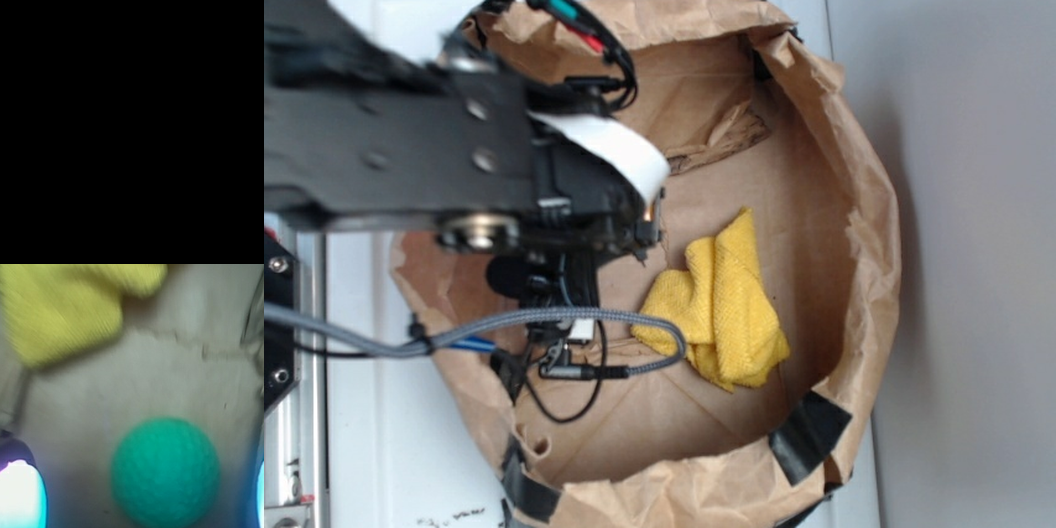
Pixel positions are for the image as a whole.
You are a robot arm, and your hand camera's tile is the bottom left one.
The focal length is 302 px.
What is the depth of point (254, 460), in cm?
12.8
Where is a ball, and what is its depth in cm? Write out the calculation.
Location: (166, 473)
Endpoints: (111, 474), (219, 474)
Size in pixels = 219 - 111 = 108 px
Physical size ≈ 3.7 cm
Depth = focal length · physical size / size in pixels = 302 · 3.7 / 108 = 10.3 cm
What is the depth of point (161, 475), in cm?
9.6
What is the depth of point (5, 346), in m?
0.125
